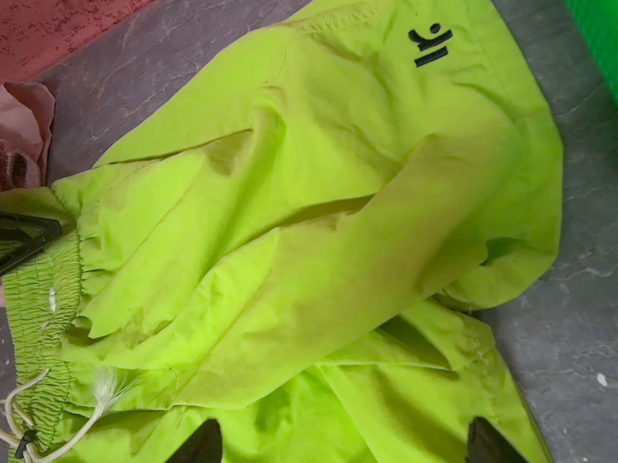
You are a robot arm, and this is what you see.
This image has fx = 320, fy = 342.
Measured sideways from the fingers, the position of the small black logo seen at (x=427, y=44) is 6.6cm to the right.
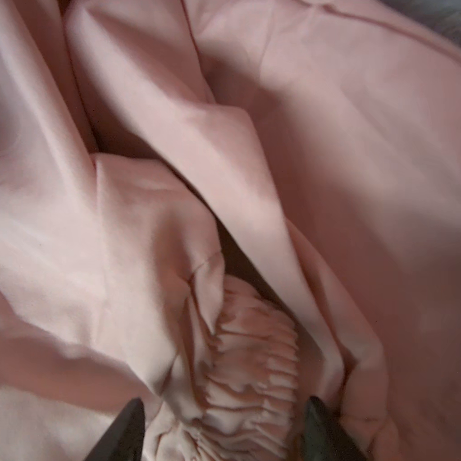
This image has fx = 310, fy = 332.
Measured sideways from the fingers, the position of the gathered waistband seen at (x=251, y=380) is 1.1cm to the right.
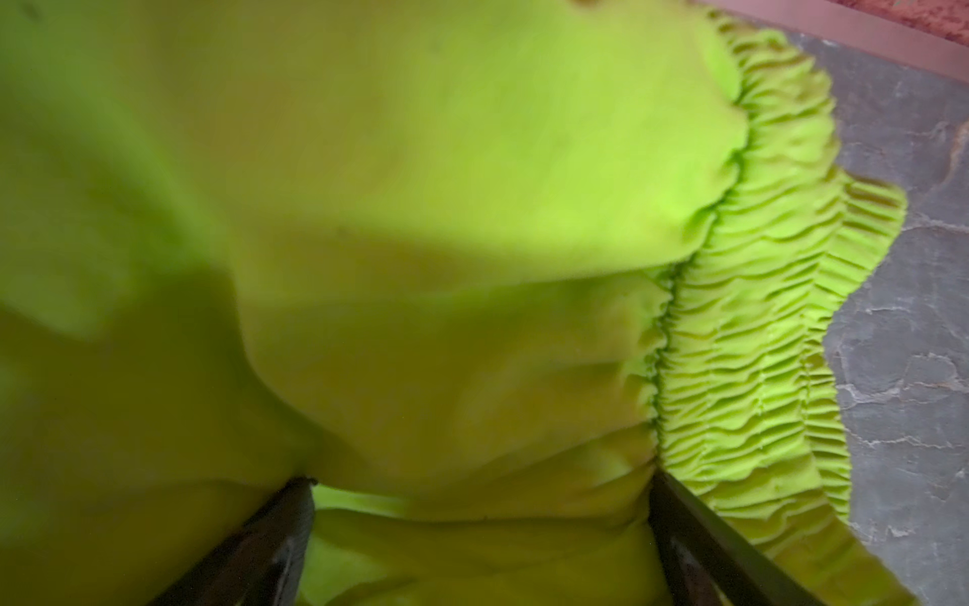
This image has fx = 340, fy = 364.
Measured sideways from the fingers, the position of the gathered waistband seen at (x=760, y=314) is 6.9cm to the right.
